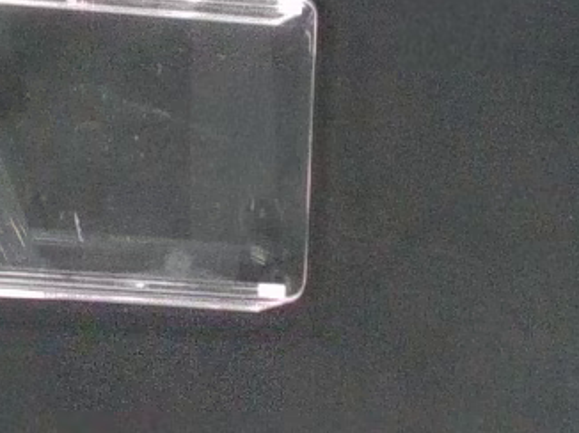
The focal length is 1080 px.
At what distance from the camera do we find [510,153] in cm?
31.3

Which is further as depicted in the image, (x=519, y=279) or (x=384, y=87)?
(x=384, y=87)

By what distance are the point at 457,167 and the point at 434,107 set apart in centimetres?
2.0

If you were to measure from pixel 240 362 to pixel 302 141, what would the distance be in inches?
2.64

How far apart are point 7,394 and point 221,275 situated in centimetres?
6.1

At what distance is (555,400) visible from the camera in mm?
285

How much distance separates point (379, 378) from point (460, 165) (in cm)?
6.8

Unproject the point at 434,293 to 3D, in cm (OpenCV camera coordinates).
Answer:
(3.9, 2.1, 29.4)

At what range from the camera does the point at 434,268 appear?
0.973ft

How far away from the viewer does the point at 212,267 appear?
291 millimetres

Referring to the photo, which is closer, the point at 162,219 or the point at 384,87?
the point at 162,219

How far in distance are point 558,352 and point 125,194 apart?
12.4cm

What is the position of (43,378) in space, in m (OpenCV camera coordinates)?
(-0.062, 0.041, 0.276)

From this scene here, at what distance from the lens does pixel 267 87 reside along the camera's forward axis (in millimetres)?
315

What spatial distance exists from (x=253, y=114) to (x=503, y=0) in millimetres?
89

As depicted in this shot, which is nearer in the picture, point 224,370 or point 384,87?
point 224,370

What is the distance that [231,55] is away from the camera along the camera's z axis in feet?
1.044

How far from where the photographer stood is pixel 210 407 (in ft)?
0.908

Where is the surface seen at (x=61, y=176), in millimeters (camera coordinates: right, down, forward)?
(-63, -11, 298)

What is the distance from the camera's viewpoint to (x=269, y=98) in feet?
1.028

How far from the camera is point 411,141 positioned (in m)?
0.312
